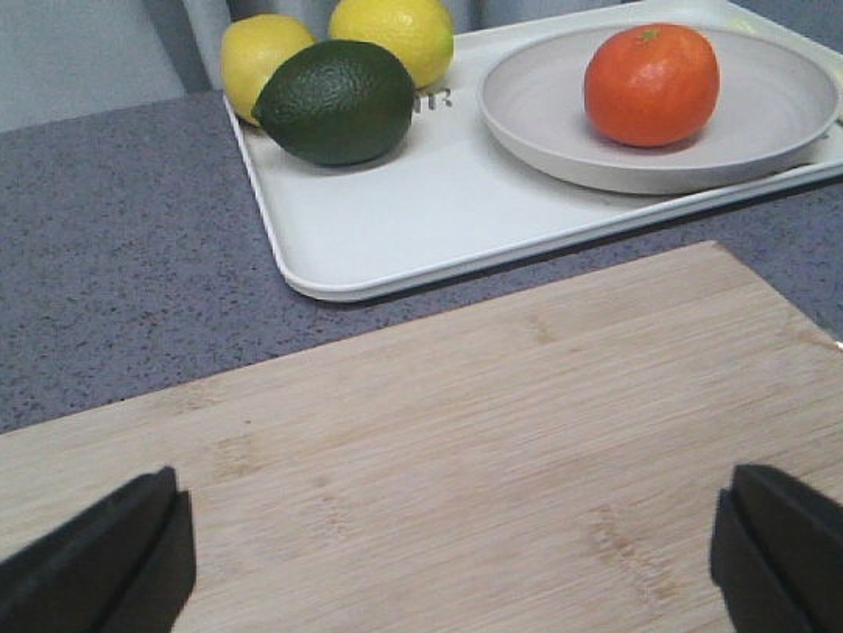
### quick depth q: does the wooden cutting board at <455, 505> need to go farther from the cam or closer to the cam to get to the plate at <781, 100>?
farther

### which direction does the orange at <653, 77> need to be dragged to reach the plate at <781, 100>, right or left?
right

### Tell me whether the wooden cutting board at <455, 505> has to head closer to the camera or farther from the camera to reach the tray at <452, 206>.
farther

